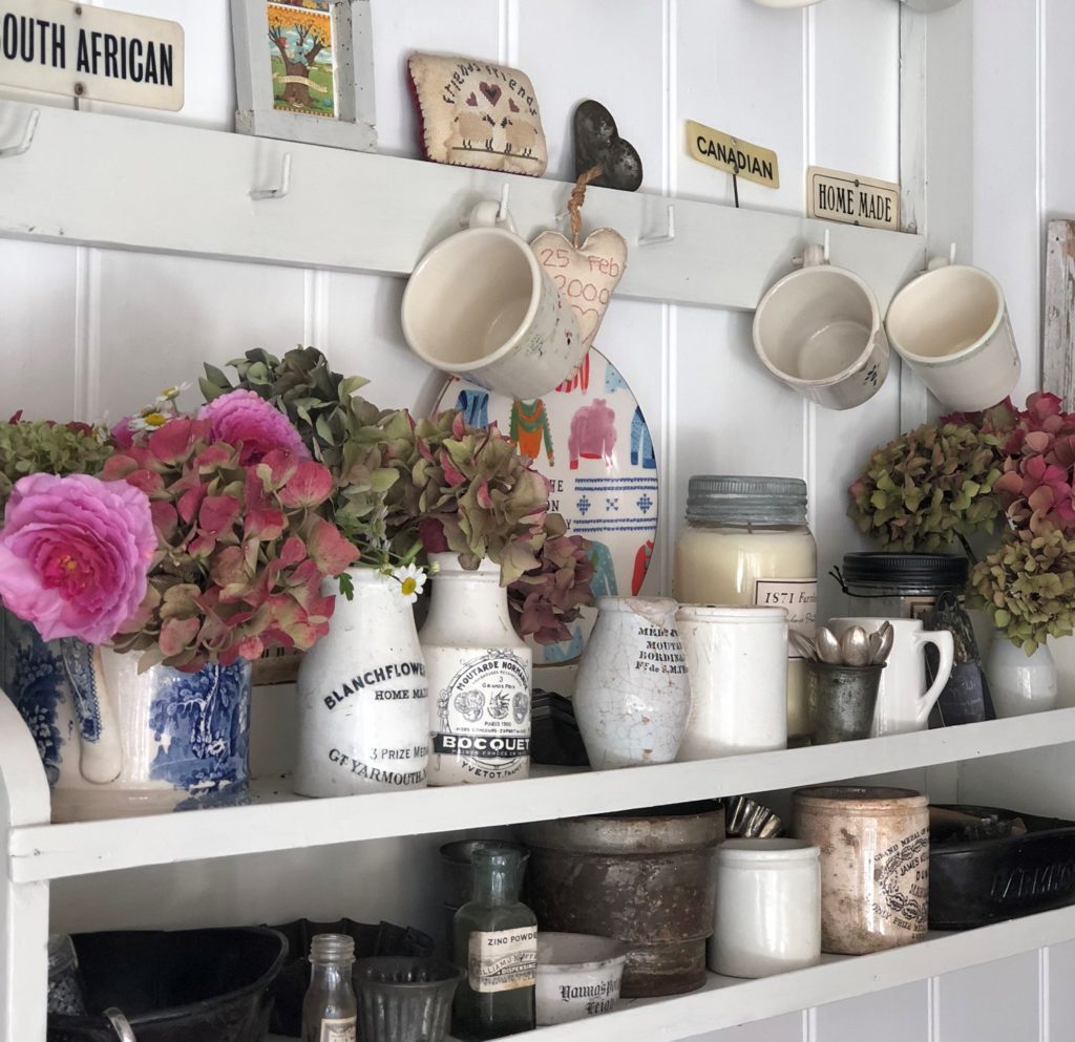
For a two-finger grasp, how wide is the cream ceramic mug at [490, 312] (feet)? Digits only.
0.3
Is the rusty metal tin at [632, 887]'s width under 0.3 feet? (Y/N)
N
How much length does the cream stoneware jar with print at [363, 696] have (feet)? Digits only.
0.4
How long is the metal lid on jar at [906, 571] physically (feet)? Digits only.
0.3
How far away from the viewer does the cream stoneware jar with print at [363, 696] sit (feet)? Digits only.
4.3
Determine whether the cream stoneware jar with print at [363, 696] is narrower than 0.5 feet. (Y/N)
Y
